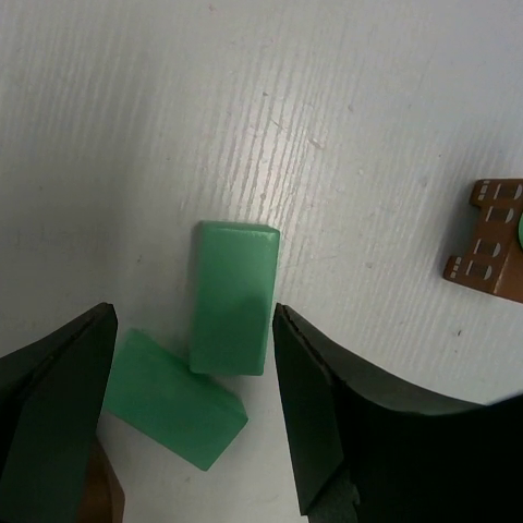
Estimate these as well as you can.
In image pixels, stepping by dx = x of the brown block @ (496, 267) minus x of the green rectangular block @ (236, 266) moves you which way, right or left?
(a) right (b) left

a

If this photo were mirrored horizontally, which would appear on the right, the brown block @ (496, 267) or the green rectangular block @ (236, 266)?
(a) the green rectangular block (b) the brown block

a

